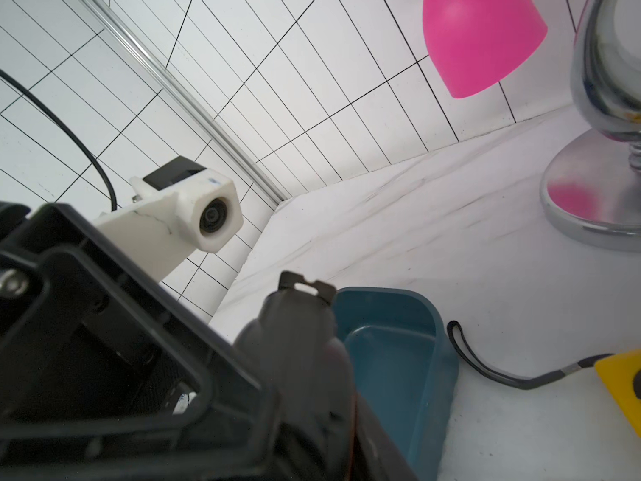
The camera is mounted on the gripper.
Operator: camera to the point at x=515, y=417 distance pls
In cm, please.
Robot: 25.1
Operator: camera to the point at x=136, y=105 distance pls
In cm, please.
Robot: 67.0
Operator: camera to the point at x=83, y=226 distance pls
In cm, please.
Robot: 6.6
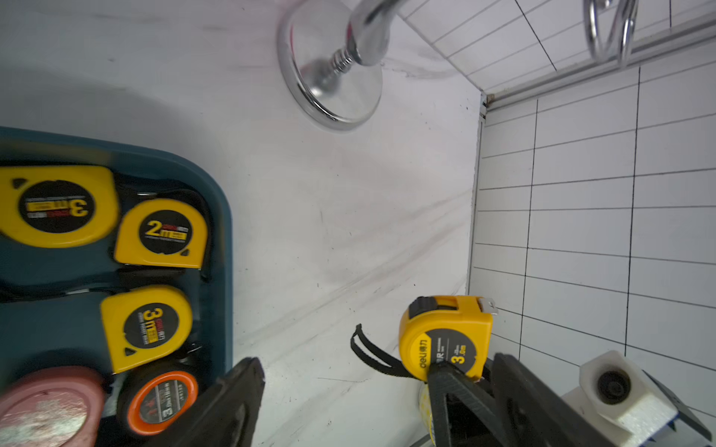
Operator: camera to the point at x=578, y=66 distance pls
In cm, please.
Robot: 51.1
Operator: camera to the point at x=398, y=90 distance pls
In cm, please.
Robot: 42.4
Operator: camera to the point at x=431, y=268 distance pls
In cm, please.
Robot: 49.9
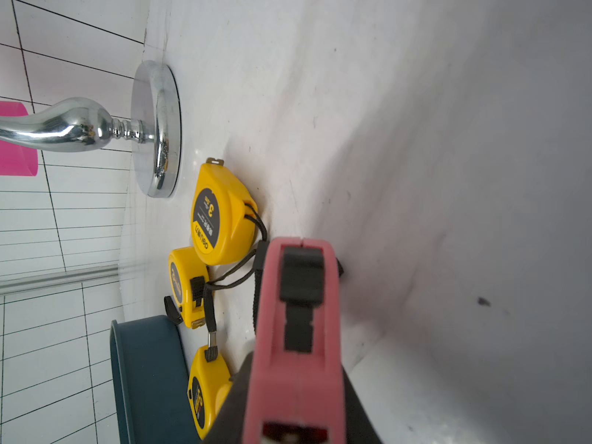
Operator: camera to the point at x=423, y=305 distance pls
In cm, please.
Robot: 8.8
Operator: camera to the point at x=424, y=35 distance pls
In cm, please.
Robot: 8.1
Operator: camera to the point at x=420, y=348 distance pls
In cm, please.
Robot: 8.9
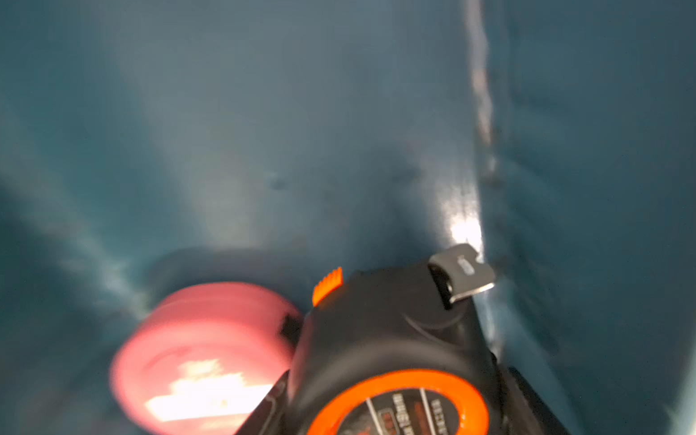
Operator: camera to the point at x=218, y=132 distance pls
In cm, please.
Robot: 9.3
Operator: camera to the point at x=169, y=299 distance pls
In cm, please.
Robot: 11.5
Operator: camera to the point at x=519, y=357 distance pls
In cm, please.
Robot: 10.8
